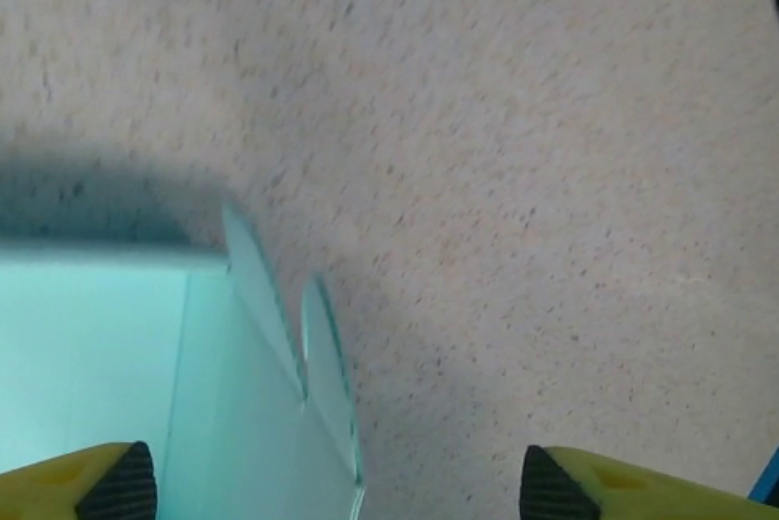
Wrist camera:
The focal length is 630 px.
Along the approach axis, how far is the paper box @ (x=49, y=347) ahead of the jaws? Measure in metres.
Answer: Around 0.136 m
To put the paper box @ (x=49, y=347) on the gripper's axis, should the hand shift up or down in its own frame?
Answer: Down
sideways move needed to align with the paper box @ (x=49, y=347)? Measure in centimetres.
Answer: Left: 11.6 cm
